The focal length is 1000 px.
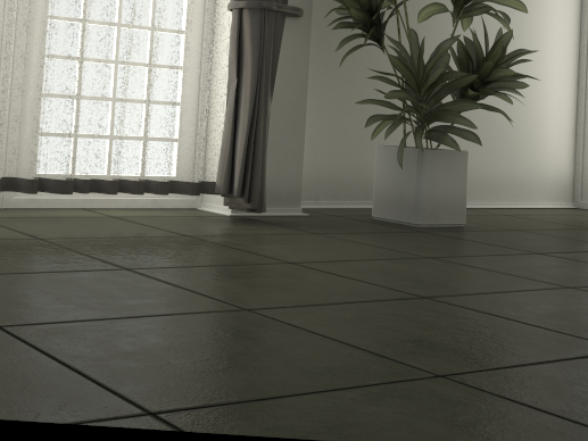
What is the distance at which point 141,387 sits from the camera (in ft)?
5.59

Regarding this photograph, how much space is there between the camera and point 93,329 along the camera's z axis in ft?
6.88

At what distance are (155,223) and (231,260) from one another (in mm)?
946

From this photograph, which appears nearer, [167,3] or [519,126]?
[167,3]

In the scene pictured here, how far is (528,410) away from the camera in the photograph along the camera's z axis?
176 cm

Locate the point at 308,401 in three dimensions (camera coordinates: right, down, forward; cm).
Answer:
(2, 29, 170)

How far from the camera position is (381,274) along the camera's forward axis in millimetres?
3145

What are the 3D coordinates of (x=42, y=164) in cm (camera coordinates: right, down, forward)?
(-101, -22, 399)

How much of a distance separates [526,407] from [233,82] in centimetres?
270

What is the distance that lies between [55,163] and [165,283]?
1453 mm

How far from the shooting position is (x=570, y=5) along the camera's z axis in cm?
640

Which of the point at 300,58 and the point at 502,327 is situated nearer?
the point at 502,327

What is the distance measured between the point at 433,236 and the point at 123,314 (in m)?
2.26

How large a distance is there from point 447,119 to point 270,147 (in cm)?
82

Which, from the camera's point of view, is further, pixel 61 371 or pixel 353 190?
pixel 353 190

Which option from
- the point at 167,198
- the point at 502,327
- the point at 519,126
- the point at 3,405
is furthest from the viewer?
the point at 519,126

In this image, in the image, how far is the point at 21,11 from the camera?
3840mm

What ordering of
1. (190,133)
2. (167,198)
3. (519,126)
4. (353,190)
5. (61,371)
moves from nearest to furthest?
1. (61,371)
2. (190,133)
3. (167,198)
4. (353,190)
5. (519,126)

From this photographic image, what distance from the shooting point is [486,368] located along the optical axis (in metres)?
2.03

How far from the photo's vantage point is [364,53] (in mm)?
5386

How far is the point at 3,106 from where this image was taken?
12.3 feet

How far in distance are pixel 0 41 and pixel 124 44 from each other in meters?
0.53

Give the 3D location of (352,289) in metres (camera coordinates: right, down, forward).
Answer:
(0.16, 0.18, 2.83)
